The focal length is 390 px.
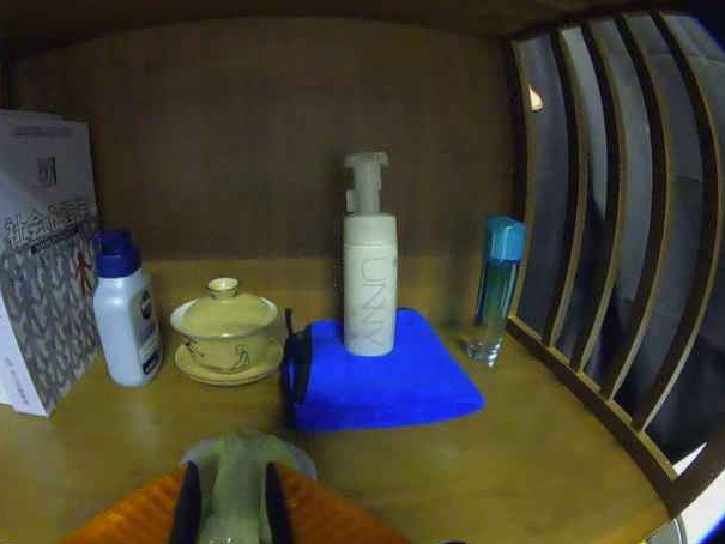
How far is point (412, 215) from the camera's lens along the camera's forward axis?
0.394 meters

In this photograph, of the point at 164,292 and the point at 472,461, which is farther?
the point at 164,292

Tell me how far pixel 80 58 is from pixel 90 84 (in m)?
0.041

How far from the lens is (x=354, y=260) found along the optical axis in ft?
1.010

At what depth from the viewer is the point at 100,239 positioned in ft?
0.756

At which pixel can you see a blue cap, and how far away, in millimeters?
[116,254], 233 millimeters

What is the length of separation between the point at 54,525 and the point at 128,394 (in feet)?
0.470

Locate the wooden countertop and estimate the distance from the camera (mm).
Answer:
(531, 479), 204 mm

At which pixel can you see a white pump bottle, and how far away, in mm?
(369, 264), 304 mm

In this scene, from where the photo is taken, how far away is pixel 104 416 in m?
0.218

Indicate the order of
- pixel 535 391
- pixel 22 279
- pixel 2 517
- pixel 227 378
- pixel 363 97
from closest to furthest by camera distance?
pixel 2 517
pixel 22 279
pixel 227 378
pixel 535 391
pixel 363 97

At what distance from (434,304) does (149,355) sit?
0.298 metres

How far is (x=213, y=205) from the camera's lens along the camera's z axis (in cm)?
34.8

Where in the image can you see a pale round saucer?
(291, 455)

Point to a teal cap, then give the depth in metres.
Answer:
[502, 239], 0.312 metres

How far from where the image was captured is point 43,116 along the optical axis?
210 mm

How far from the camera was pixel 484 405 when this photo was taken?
28.4cm

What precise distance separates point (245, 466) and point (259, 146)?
309 millimetres

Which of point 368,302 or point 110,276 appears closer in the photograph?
point 110,276

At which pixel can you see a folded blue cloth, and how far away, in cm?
(387, 384), 27.7 cm

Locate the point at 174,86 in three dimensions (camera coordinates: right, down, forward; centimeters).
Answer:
(-15.8, -20.7, 30.2)

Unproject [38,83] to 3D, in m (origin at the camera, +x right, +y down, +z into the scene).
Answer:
(-0.303, -0.244, 0.257)

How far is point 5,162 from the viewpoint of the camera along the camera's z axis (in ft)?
0.545
